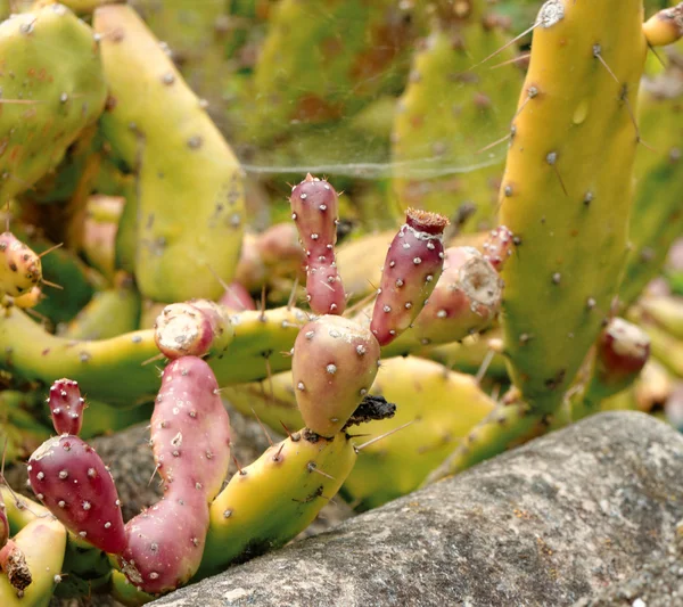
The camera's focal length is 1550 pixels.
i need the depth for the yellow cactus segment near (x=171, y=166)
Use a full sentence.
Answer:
The distance between the lens and the yellow cactus segment near (x=171, y=166) is 77.7 cm.
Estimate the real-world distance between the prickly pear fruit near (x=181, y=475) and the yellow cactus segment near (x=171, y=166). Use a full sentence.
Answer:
Taking depth into account, the prickly pear fruit near (x=181, y=475) and the yellow cactus segment near (x=171, y=166) are 24.0 cm apart.
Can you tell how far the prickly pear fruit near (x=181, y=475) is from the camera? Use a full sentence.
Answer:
The z-distance from the camera to the prickly pear fruit near (x=181, y=475) is 57.9 cm.
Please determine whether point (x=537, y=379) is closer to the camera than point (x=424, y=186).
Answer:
Yes.
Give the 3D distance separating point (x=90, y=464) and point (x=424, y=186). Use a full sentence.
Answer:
The distance separating point (x=90, y=464) and point (x=424, y=186) is roughly 46.8 cm.
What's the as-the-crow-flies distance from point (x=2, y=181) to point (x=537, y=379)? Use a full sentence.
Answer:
A straight line from point (x=2, y=181) to point (x=537, y=379) would be 26.5 cm long.
